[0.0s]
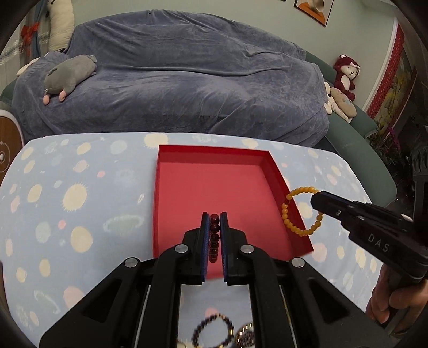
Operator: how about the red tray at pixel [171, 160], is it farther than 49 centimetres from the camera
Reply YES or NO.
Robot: NO
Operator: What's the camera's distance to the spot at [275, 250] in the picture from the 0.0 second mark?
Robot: ~25.2 centimetres
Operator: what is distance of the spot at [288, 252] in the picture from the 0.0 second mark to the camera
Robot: ~25.4 centimetres
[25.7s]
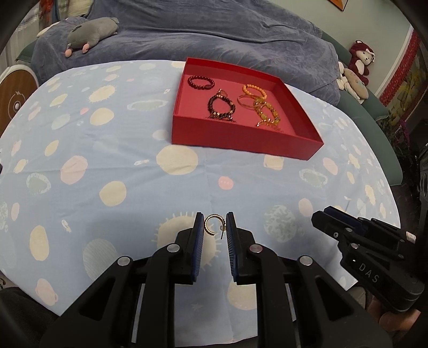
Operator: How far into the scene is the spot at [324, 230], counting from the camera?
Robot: ~12.6 centimetres
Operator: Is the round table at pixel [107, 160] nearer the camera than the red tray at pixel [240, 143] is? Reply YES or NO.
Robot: YES
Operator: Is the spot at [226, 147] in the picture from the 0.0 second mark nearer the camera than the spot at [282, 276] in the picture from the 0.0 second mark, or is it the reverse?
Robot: The spot at [282, 276] in the picture from the 0.0 second mark
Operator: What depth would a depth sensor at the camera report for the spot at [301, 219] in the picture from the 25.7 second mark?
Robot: ~20.0 centimetres
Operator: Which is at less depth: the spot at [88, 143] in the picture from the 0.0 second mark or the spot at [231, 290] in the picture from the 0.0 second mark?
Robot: The spot at [231, 290] in the picture from the 0.0 second mark
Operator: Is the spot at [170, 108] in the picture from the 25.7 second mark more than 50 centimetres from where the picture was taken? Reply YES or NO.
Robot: NO
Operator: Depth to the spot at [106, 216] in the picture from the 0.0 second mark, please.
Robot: ~22.9 centimetres
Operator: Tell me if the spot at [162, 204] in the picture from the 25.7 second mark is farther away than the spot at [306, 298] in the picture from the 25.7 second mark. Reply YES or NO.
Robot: YES
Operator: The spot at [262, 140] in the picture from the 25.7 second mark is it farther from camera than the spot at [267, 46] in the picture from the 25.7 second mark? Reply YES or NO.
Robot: NO
